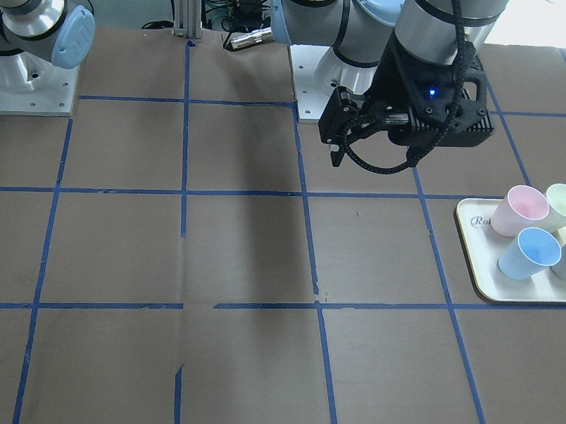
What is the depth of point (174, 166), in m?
0.997
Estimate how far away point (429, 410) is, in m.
0.784
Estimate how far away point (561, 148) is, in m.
1.076
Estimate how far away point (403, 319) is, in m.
0.860
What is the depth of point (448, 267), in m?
0.910
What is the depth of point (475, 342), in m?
0.841
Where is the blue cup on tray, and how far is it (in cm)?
(534, 250), 89.5 cm
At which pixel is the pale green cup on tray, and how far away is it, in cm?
(565, 204), 93.8 cm
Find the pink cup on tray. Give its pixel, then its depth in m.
(523, 204), 0.937 m
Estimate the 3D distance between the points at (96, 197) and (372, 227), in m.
0.539
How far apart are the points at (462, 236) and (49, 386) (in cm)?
79.0
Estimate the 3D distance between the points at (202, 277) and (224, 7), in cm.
176.3
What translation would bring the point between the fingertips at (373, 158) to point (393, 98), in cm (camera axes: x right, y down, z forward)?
-1.7, -3.8, -11.8
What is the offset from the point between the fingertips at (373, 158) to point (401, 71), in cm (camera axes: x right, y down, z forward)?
-2.0, -5.5, -14.5
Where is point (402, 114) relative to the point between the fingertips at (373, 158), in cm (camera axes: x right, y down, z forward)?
-2.8, -1.1, -16.9
